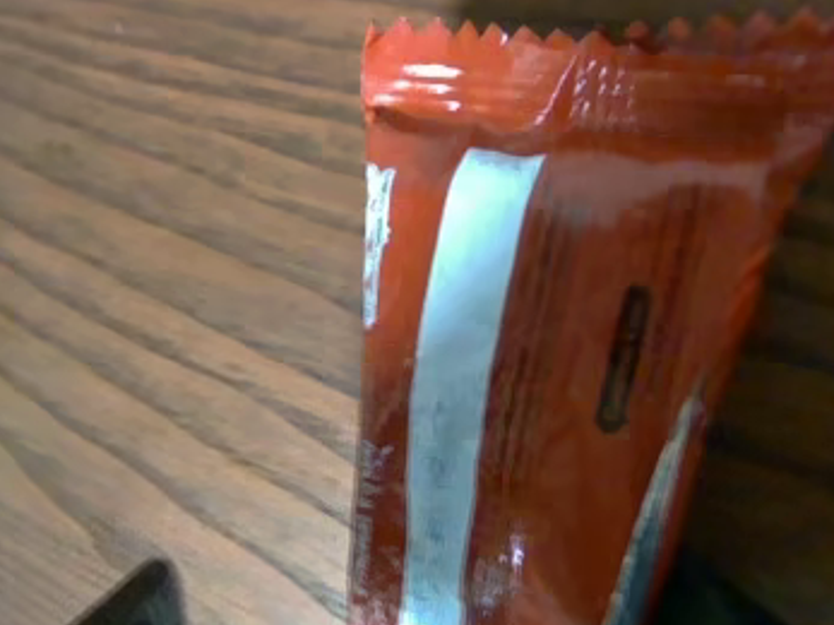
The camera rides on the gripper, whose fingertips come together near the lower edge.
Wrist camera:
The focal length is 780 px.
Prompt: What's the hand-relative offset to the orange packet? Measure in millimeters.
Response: 19 millimeters right, 54 millimeters up and 4 millimeters forward

